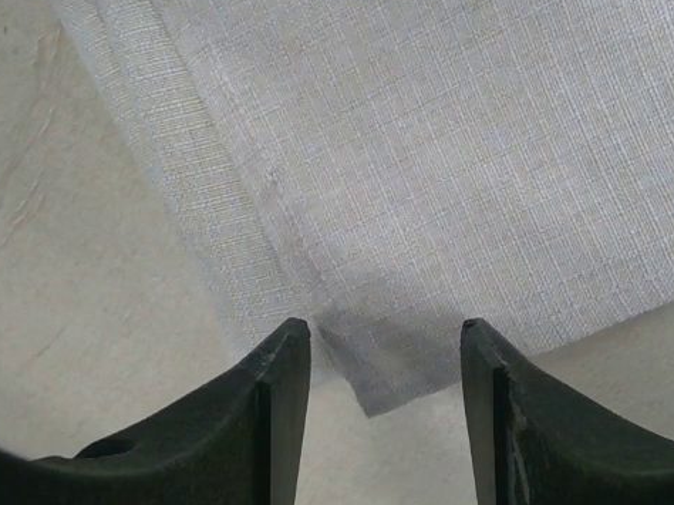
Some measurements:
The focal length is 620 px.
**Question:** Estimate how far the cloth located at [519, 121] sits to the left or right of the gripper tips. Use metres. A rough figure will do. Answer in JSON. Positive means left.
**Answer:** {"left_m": -0.04}

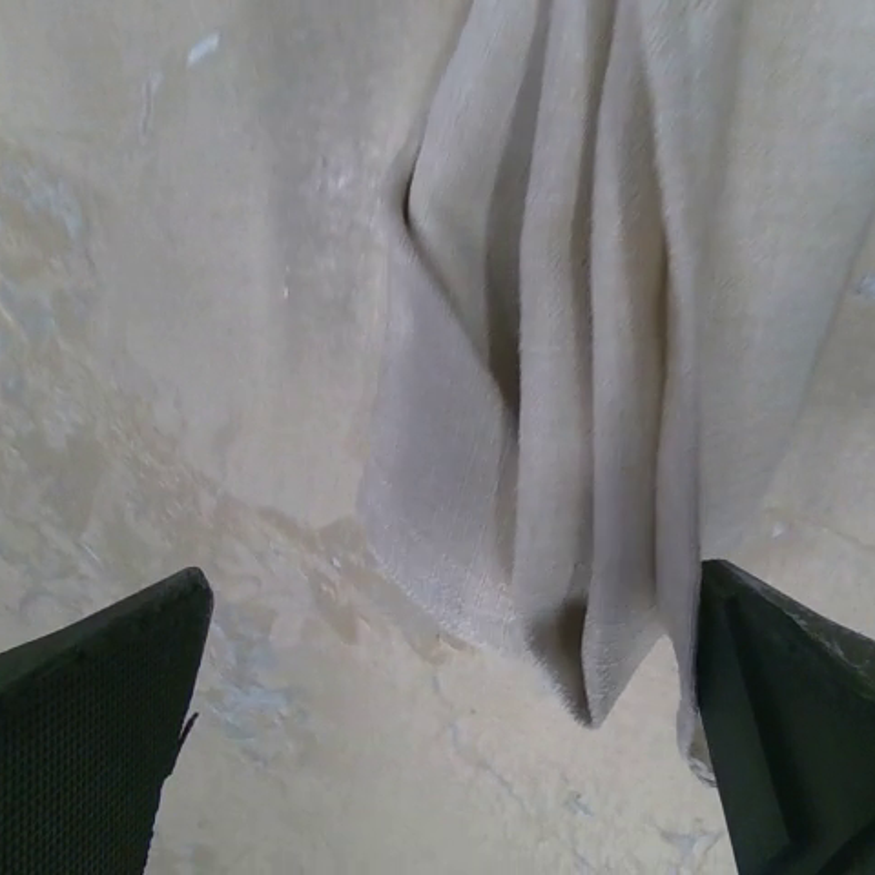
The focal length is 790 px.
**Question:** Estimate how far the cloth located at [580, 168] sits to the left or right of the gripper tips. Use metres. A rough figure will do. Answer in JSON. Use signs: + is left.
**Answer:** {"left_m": -0.02}

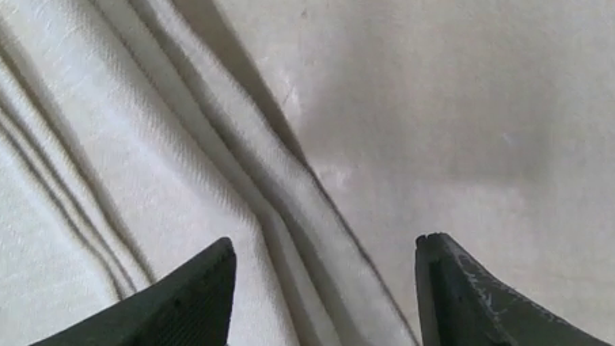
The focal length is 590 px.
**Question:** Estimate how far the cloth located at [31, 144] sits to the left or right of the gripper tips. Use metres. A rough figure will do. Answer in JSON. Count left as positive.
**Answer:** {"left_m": 0.10}

